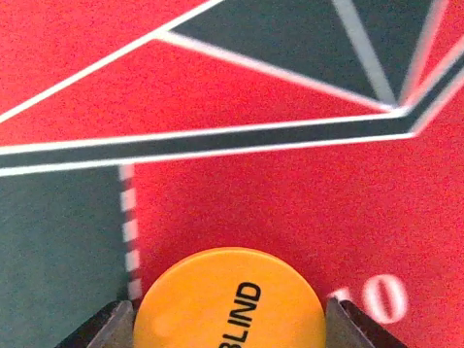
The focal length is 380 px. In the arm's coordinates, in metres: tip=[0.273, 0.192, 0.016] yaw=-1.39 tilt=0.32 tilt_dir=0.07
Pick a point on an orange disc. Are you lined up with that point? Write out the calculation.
Orange disc: at (230, 322)
Going straight down, the gripper lands at: (229, 323)
Gap right in the image ~ -0.001 m
Gap up in the image ~ 0.002 m
Image right, in the arm's axes = (cos(yaw), sin(yaw)) = (cos(-1.39), sin(-1.39)) = (0.180, -0.984)
Image up, in the arm's axes = (-sin(yaw), cos(yaw)) = (0.984, 0.180)
Move = gap right * image right + gap up * image up = -0.001 * (0.180, -0.984) + 0.002 * (0.984, 0.180) = (0.002, 0.001) m
New position = tip + move = (0.273, 0.192) + (0.002, 0.001) = (0.275, 0.193) m
Distance to move = sqrt(0.002**2 + 0.001**2) = 0.002 m
Lined up (within 0.02 m)? 0.002 < 0.02, so yes
